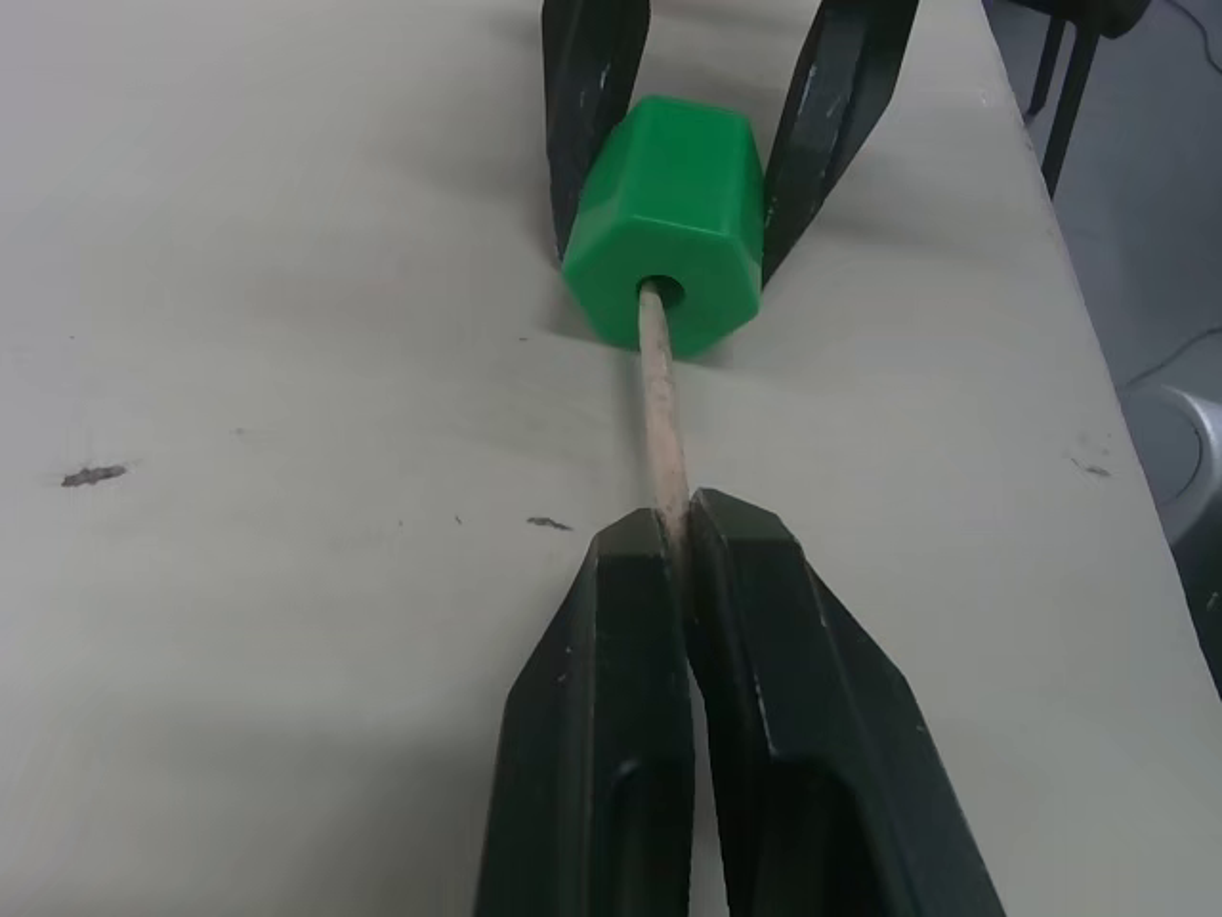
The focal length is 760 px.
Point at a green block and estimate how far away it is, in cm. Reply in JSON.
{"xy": [673, 195], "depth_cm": 11.0}
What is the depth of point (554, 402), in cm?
12.3
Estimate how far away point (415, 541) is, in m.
0.106
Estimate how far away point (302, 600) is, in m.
0.099
